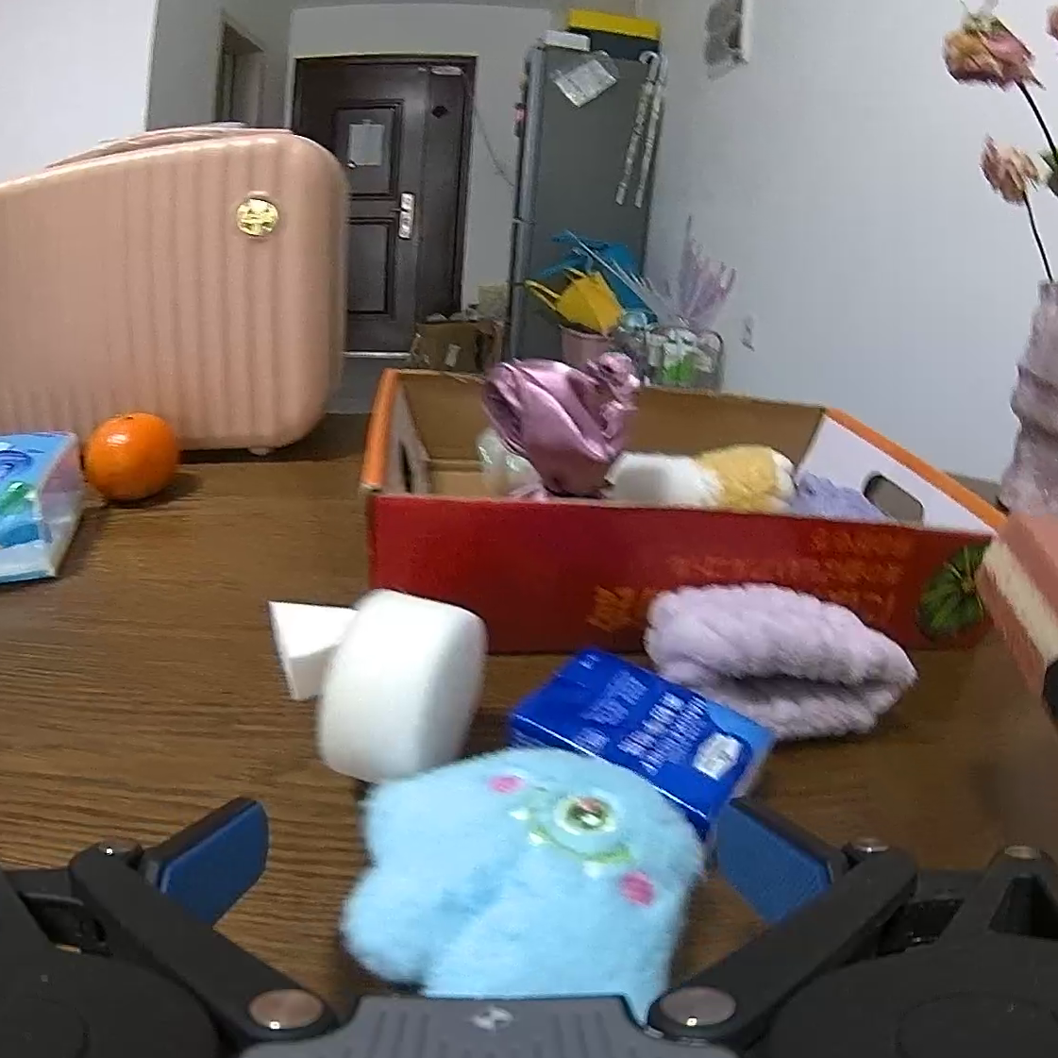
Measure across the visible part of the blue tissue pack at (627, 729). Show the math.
Actual size ≈ 7.5 cm
Opposite edges: (541, 687), (748, 789)
Apparent size = √((748 − 541)² + (789 − 687)²) = 231 px
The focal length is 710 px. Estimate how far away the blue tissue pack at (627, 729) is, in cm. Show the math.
Depth = focal length × actual size ÷ apparent size = 710 × 7.5 ÷ 231 = 23.1 cm
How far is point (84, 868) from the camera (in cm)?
8.1
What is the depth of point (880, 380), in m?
1.168
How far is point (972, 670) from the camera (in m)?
0.310
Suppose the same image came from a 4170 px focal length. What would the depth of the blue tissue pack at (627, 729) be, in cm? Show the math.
Depth = focal length × actual size ÷ apparent size = 4170 × 7.5 ÷ 231 = 135.4 cm
